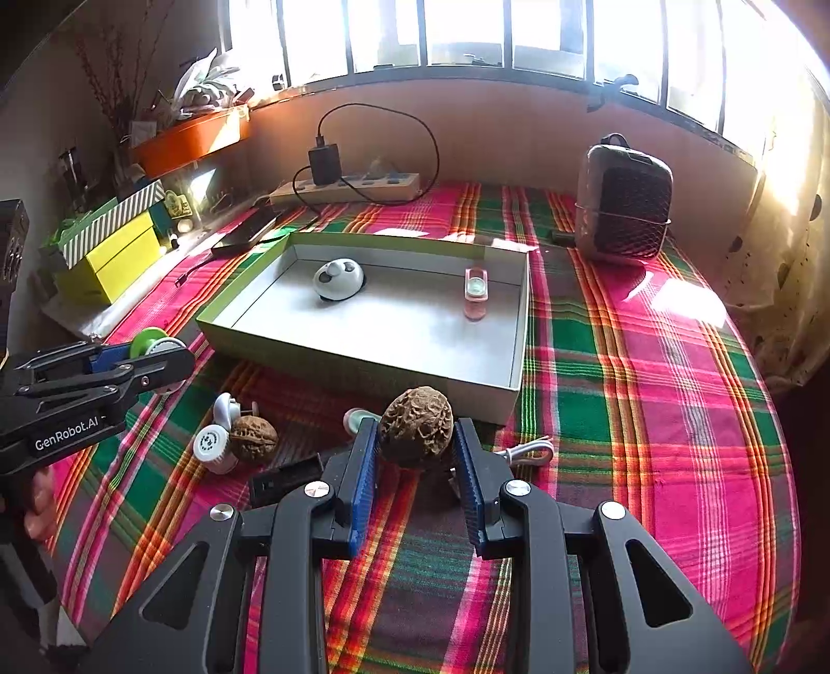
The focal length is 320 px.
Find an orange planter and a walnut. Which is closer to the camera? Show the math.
Orange planter: at (206, 134), depth ≈ 37.6 cm
Walnut: at (416, 426), depth ≈ 10.2 cm
Comparison: 10.2 < 37.6
Answer: walnut
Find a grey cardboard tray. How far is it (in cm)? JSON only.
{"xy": [404, 333], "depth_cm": 23.7}
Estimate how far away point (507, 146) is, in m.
0.443
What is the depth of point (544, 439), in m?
0.168
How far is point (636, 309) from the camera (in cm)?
24.7
